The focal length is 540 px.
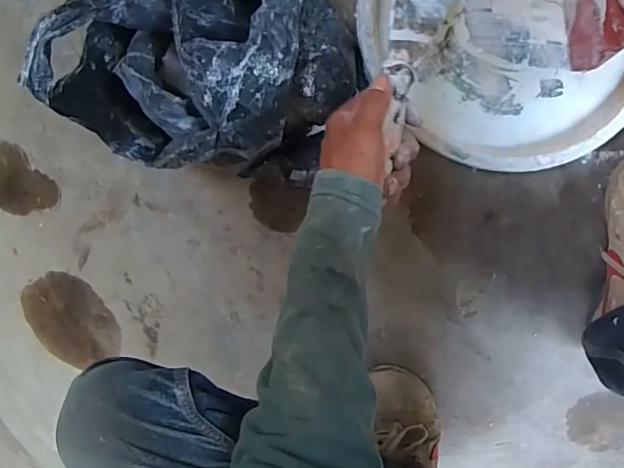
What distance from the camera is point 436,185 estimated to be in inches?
21.07

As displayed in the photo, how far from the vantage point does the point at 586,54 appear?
0.39 metres

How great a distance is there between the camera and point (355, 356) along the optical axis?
0.38m

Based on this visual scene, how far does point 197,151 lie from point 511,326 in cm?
38.5

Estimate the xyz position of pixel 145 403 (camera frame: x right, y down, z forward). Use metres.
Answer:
(-0.129, 0.124, 0.375)

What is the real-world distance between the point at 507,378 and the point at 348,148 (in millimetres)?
384

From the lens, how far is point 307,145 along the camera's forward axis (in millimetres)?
515

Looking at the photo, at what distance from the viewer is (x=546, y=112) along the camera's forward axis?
47.5cm

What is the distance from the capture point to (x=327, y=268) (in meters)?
0.38

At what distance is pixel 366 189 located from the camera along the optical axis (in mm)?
387

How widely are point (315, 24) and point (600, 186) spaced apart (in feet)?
1.08

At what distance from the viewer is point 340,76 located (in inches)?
18.41

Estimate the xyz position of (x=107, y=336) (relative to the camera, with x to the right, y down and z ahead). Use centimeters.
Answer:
(-29.8, 14.9, 72.3)

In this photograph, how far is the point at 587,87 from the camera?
0.45 m

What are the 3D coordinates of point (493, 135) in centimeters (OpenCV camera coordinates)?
(17.5, -9.6, 49.7)

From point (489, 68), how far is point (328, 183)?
21.1cm
